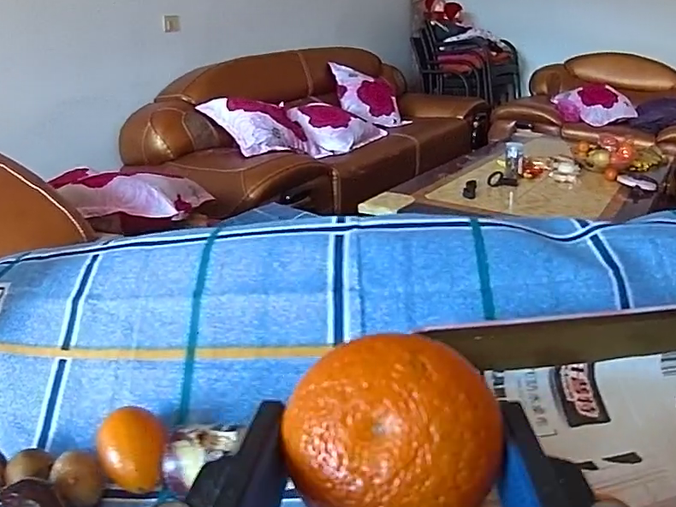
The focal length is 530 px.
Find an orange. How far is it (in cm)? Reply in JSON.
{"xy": [392, 432], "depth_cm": 9.4}
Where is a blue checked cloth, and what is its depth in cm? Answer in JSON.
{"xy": [192, 325], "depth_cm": 26.9}
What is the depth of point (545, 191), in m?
1.578
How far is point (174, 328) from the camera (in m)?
0.267
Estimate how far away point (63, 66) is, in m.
1.846
